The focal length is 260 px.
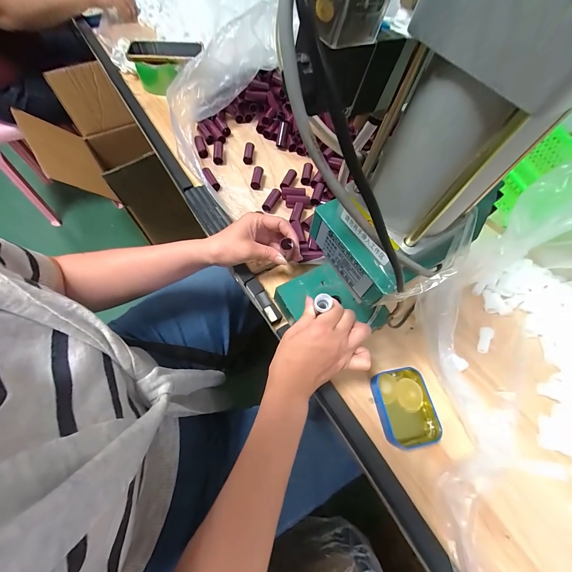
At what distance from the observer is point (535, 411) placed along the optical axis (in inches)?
14.76

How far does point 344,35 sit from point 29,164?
159.3 centimetres

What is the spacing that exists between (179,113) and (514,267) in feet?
2.26

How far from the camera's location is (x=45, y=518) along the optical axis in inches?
5.87

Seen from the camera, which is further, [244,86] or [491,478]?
[244,86]

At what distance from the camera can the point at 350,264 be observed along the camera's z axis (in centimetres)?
21.4

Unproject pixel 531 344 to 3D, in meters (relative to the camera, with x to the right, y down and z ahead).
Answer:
(0.399, 0.095, 0.423)

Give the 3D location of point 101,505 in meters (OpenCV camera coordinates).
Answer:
(-0.130, 0.154, 0.183)

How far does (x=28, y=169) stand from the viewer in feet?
3.75

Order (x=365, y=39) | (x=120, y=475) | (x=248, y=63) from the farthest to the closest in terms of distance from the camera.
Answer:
(x=248, y=63), (x=120, y=475), (x=365, y=39)

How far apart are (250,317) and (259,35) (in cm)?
62.1

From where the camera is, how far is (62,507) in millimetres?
157

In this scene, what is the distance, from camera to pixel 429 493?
0.31m

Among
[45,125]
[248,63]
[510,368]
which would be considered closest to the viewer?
[510,368]

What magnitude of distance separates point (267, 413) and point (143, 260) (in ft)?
0.90

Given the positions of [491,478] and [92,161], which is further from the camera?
[92,161]

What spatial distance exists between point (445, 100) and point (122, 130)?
105.6 centimetres

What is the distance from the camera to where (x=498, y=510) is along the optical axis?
320 millimetres

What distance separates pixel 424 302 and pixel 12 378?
495 mm

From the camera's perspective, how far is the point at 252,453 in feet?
0.92

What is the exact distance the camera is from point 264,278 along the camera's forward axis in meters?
0.43

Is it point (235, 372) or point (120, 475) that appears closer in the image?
point (120, 475)

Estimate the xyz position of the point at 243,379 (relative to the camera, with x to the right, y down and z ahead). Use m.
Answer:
(-0.128, 0.279, 0.781)
